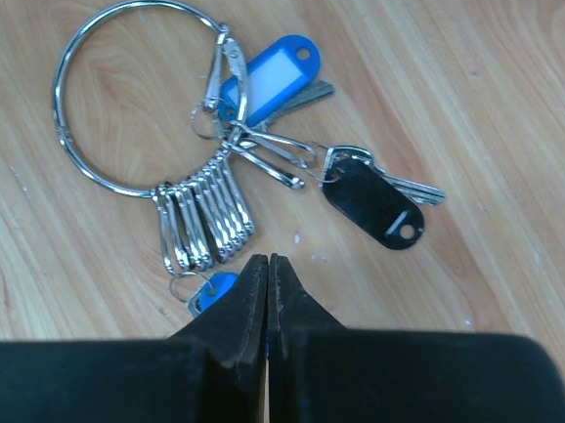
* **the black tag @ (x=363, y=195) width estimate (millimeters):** 22
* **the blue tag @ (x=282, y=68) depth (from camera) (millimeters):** 174
